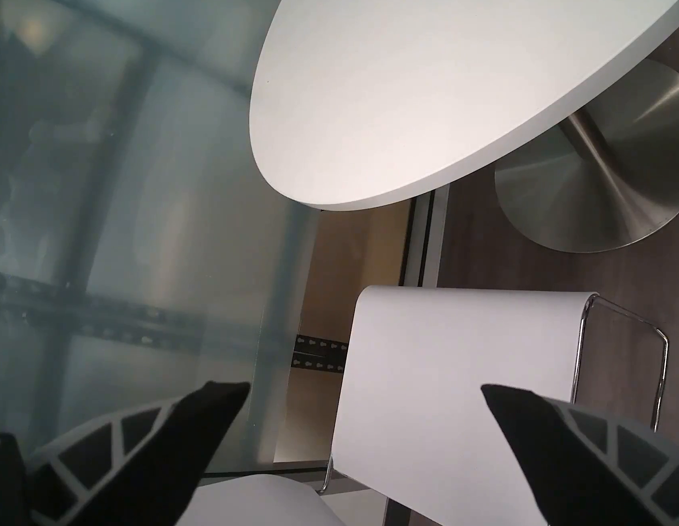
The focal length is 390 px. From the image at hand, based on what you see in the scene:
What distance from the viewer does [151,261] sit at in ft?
2.610

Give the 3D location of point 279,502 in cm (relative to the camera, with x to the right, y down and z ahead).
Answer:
(-10.3, 39.7, 60.9)

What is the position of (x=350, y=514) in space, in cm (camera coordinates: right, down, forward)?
(2.4, 66.1, 95.5)

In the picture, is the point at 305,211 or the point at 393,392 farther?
the point at 305,211

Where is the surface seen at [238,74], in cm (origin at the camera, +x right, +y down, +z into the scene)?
(-24.7, -46.2, 94.8)

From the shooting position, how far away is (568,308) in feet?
1.615

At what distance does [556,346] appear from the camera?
0.479m

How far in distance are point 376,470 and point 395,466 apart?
0.047 m

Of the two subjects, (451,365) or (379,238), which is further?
(379,238)

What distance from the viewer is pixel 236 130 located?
3.078 ft

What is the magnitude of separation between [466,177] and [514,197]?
8.53 inches

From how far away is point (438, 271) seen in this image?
1272 mm

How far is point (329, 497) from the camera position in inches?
35.53

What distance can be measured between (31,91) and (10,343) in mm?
461

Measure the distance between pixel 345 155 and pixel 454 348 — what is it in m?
0.337

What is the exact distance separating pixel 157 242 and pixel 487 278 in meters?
0.879

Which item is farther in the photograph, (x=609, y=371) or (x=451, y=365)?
(x=609, y=371)

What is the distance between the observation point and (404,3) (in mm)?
464

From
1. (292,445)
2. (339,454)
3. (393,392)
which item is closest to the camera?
(393,392)

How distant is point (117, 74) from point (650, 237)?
4.012 feet

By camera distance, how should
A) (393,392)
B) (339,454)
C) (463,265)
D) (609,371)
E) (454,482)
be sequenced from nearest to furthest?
1. (454,482)
2. (393,392)
3. (339,454)
4. (609,371)
5. (463,265)

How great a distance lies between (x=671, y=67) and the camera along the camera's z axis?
0.846 meters

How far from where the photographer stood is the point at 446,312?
62.0cm
